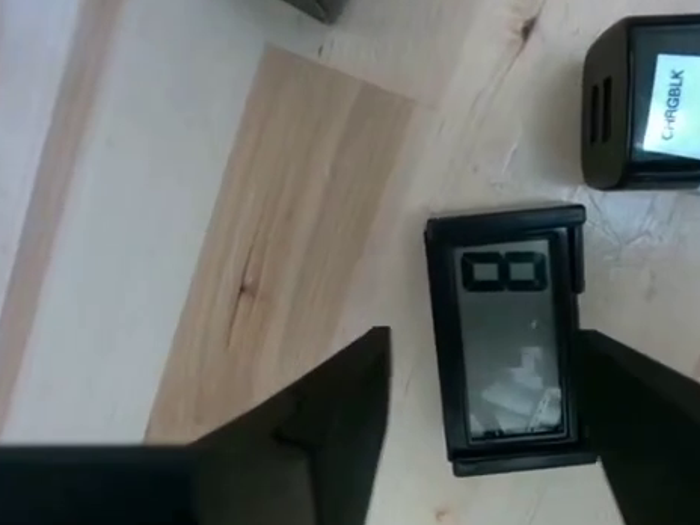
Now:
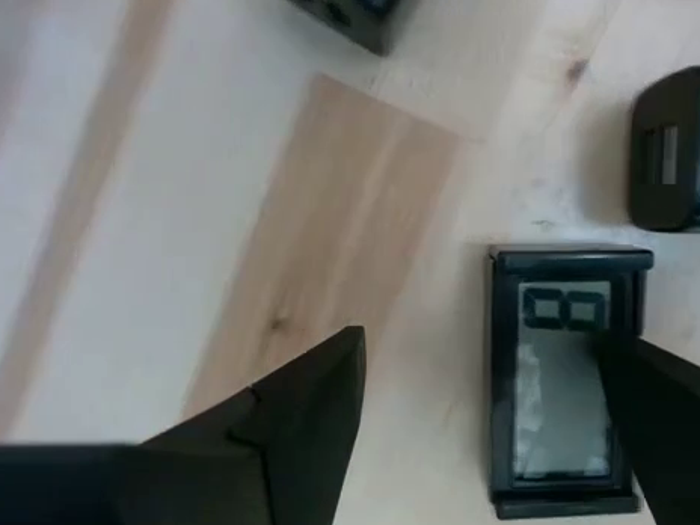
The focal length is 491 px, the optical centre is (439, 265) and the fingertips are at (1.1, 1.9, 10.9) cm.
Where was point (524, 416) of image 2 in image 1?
[473, 376]
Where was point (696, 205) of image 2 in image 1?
[629, 162]
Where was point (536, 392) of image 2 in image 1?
[482, 354]
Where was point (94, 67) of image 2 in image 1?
[59, 49]
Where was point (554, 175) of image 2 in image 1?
[508, 137]
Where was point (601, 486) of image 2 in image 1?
[555, 440]
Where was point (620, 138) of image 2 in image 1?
[574, 95]
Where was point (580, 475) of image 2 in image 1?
[534, 431]
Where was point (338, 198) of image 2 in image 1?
[295, 168]
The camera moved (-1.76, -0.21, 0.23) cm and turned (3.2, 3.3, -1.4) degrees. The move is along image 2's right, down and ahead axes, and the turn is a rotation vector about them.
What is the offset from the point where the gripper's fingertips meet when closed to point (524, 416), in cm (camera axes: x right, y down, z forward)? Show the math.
Match in image 1: (473, 376)
Lens distortion: small
Corrected for the turn = (473, 376) rotated by (-3.2, -3.3, 1.4) degrees = (442, 405)
Shift in x = 442 − 524 = -82 px
Pixels from centre = 442 − 439 = 3 px
Depth = (focal length × move right − pixels from centre × move ahead) / shift = (491 × (-1.76) − 3 × 0.23) / (-82) = (-864.16 − 0.69) / (-82) = -864.85 / (-82) = 10.5 cm
Right of the camera = (x − centre x) × depth / focal length = (524 − 439) × 10.5 / 491 = 1.8 cm
Down from the camera = (y − centre y) × depth / focal length = (416 − 265) × 10.5 / 491 = 3.2 cm
From the fingertips = (right, down, depth) − fingertips = (1.8, 3.2, 10.5) − (1.1, 1.9, 10.9) = (0.7, 1.3, -0.4) cm
Is that point where the fingertips would close? maybe
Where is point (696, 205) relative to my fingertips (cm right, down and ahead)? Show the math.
Match in image 1: (629, 162)
Lens distortion: small
Corrected for the turn = (629, 162) rotated by (-3.2, -3.3, 1.4) degrees = (598, 196)
Shift in x = 598 − 696 = -98 px
Pixels from centre = 598 − 439 = 159 px
Depth = (focal length × move right − pixels from centre × move ahead) / shift = (491 × (-1.76) − 159 × 0.23) / (-98) = (-864.16 − 36.57) / (-98) = -900.73 / (-98) = 9.2 cm
Right of the camera = (x − centre x) × depth / focal length = (696 − 439) × 9.2 / 491 = 4.8 cm
Down from the camera = (y − centre y) × depth / focal length = (205 − 265) × 9.2 / 491 = -1.1 cm
From the fingertips = (right, down, depth) − fingertips = (4.8, -1.1, 9.2) − (1.1, 1.9, 10.9) = (3.7, -3.0, -1.7) cm
Is that point where the fingertips would close? no
